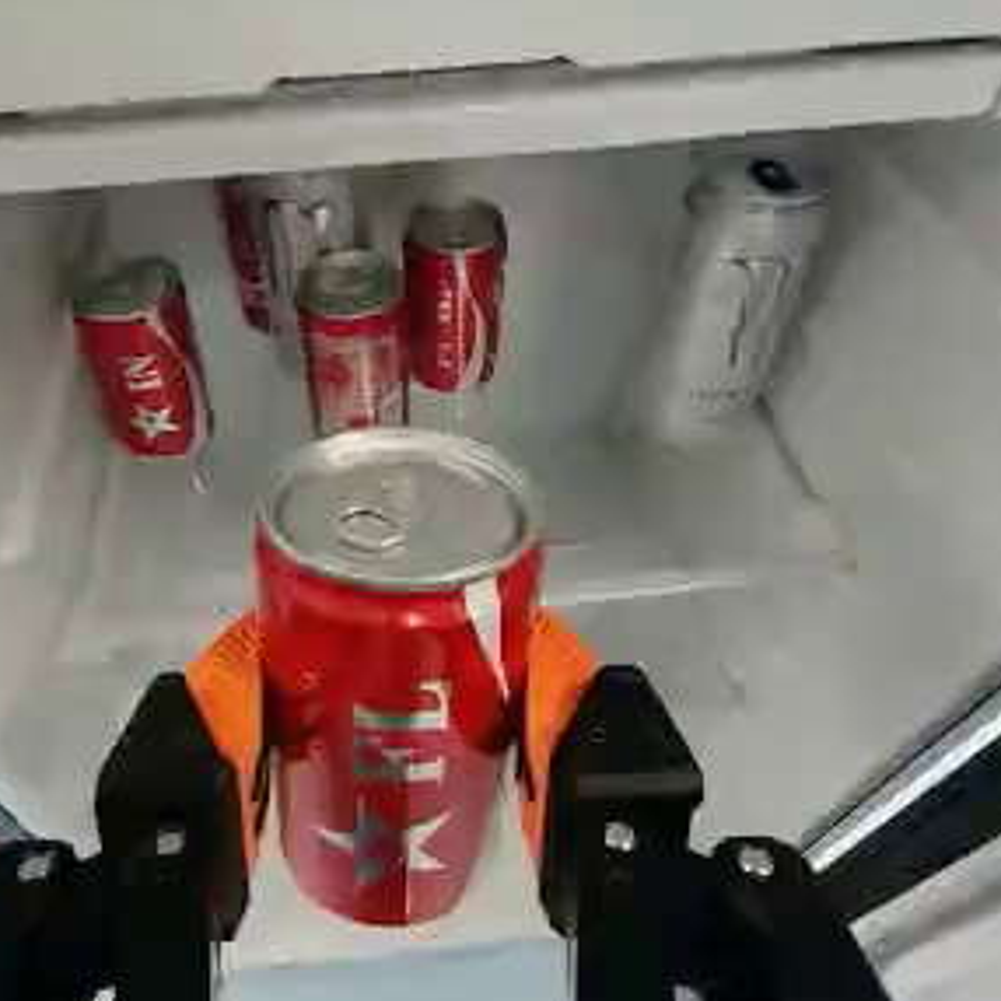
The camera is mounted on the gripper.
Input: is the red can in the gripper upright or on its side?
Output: upright
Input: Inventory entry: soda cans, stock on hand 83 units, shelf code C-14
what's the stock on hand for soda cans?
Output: The stock on hand is 83 units.
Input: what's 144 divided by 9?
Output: 16
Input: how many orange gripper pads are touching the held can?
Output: two
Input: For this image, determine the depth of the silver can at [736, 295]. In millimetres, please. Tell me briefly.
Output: The camera is 411 millimetres from the silver can at [736, 295].
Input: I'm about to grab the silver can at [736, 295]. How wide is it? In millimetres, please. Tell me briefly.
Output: Best guess: 63 millimetres.
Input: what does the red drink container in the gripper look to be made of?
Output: metal, likely aluminum
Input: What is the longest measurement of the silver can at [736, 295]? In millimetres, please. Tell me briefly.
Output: Estimated 157 millimetres.
